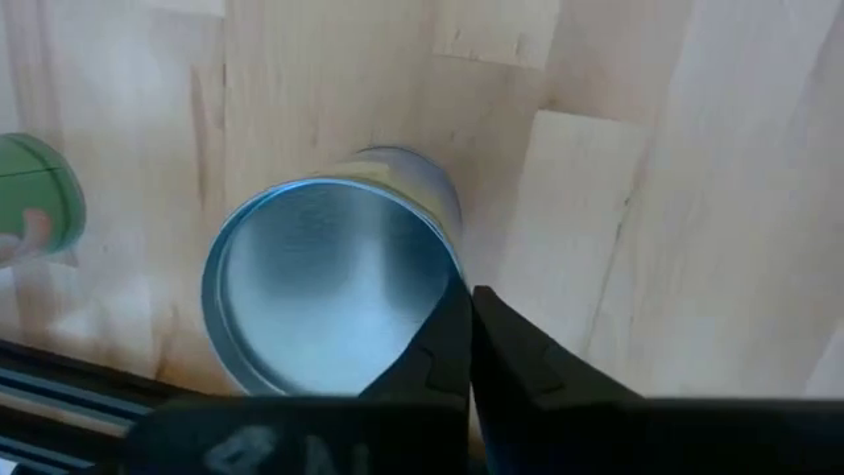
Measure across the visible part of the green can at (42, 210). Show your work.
True span ≈ 5.8 cm
Edge pixels: (42, 143), (42, 253)
Span in pixels = 253 - 143 = 110 px
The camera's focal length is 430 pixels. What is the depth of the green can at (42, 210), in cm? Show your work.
Depth = focal length × true span / span in pixels = 430 × 5.8 / 110 = 22.7 cm
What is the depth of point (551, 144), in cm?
17.9
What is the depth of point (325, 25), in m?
0.180
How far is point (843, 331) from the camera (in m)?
0.181
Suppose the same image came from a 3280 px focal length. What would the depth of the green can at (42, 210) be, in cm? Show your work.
Depth = focal length × true span / span in pixels = 3280 × 5.8 / 110 = 172.9 cm
